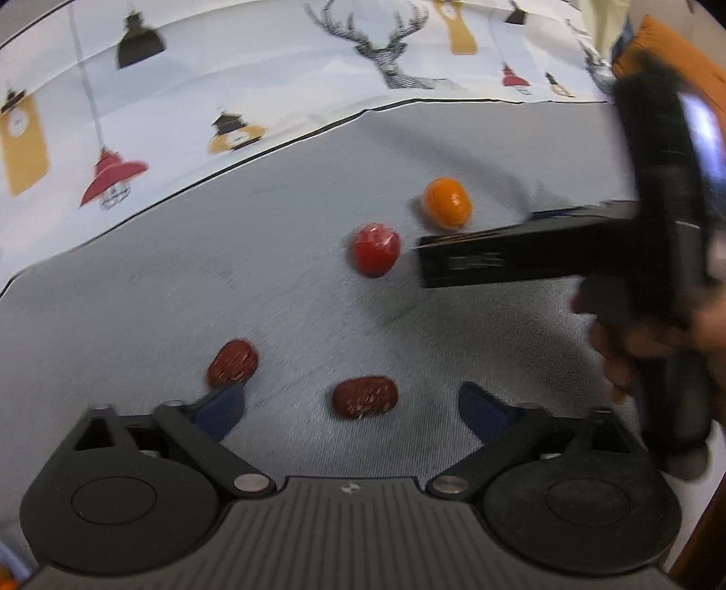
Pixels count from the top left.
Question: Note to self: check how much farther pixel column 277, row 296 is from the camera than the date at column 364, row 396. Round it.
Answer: 4 centimeters

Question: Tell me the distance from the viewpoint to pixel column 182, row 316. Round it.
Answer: 19 centimeters

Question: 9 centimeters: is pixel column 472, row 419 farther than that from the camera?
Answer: yes

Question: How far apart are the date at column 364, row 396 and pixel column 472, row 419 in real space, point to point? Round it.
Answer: 6 centimeters

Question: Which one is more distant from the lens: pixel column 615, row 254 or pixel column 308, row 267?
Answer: pixel column 308, row 267

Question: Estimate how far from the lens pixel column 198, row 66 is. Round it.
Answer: 27 centimeters

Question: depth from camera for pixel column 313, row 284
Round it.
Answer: 21 centimeters

